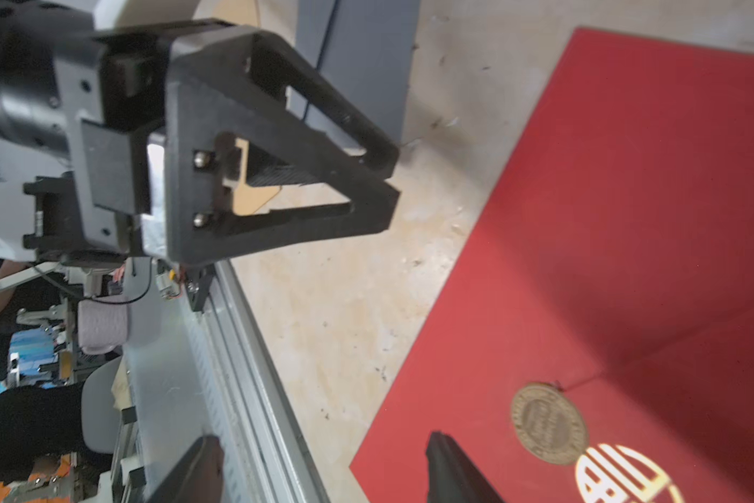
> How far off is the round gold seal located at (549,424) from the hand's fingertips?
0.083 m
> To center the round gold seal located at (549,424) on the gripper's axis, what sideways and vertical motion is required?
right by 0.077 m, then down by 0.022 m
